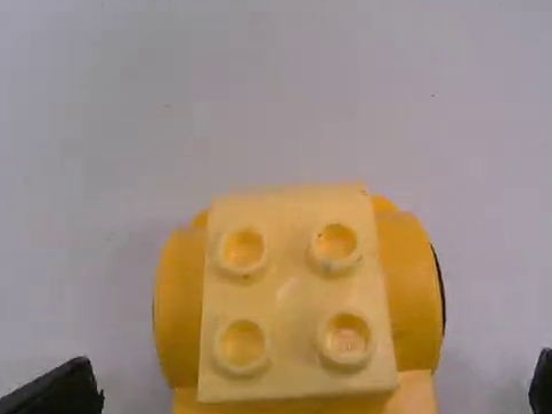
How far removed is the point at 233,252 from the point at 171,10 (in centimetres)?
14.0

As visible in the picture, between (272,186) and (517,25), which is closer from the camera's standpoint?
(272,186)

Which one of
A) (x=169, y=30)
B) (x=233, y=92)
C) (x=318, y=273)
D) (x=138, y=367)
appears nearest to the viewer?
(x=318, y=273)

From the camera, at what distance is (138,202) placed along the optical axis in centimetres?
13.9

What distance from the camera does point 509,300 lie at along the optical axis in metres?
0.112

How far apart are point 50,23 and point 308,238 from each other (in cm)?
16.3

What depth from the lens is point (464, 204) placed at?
0.421 ft

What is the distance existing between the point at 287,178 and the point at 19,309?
8.2 centimetres

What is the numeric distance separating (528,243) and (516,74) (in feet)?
0.225

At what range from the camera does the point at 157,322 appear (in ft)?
0.285

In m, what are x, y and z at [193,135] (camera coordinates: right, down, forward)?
(-0.027, -0.024, 0.151)

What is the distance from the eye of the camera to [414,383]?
0.083 m

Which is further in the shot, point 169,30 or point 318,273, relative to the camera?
point 169,30

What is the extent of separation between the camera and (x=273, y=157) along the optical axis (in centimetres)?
14.3

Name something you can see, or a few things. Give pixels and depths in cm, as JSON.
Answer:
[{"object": "pale yellow four-stud brick", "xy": [293, 294], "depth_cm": 7.7}]

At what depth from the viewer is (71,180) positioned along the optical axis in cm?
14.5

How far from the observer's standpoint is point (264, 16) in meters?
0.180

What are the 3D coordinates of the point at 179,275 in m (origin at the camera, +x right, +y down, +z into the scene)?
(-0.019, 0.013, 0.089)
